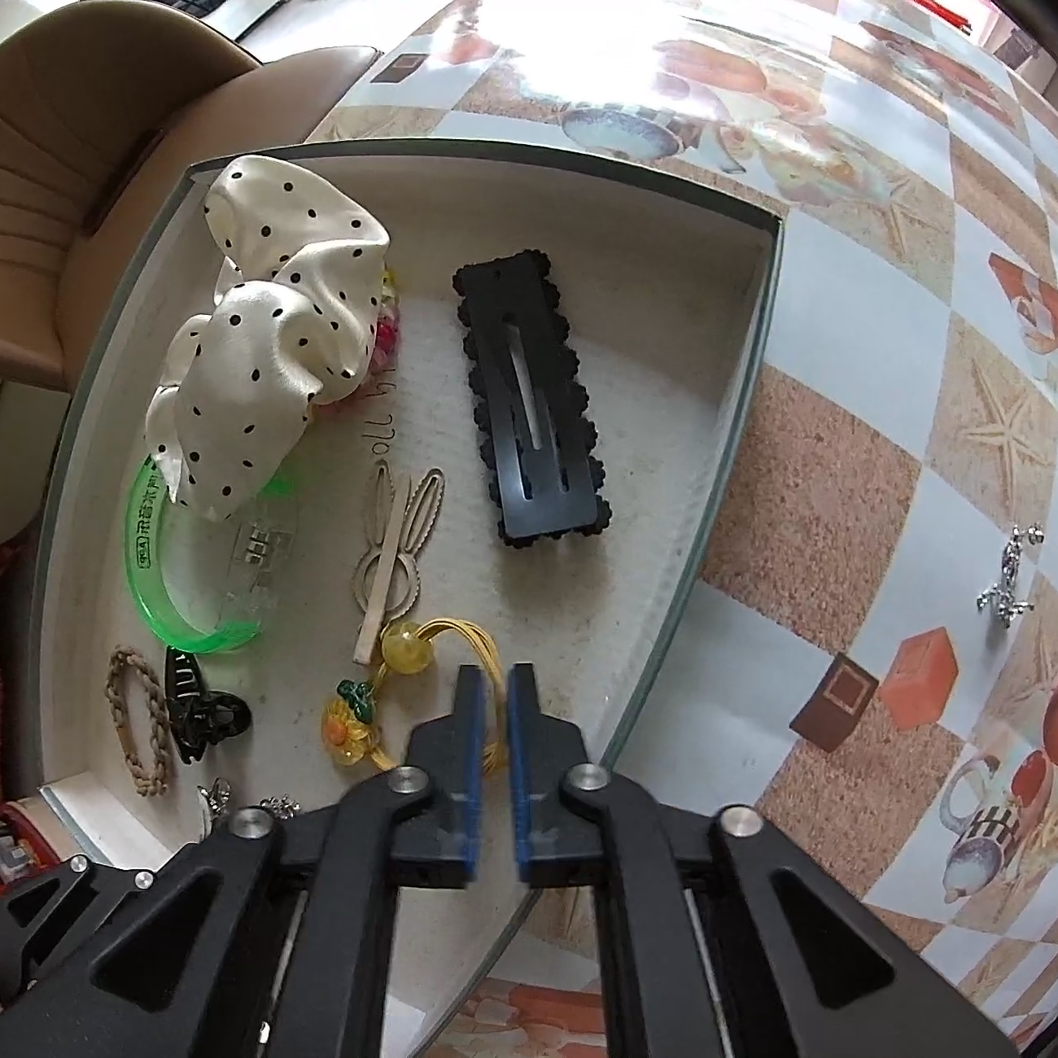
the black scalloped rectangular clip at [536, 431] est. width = 0.029 m
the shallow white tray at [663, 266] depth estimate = 0.115 m
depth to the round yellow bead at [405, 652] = 0.126 m
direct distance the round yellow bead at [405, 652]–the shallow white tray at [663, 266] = 0.125 m
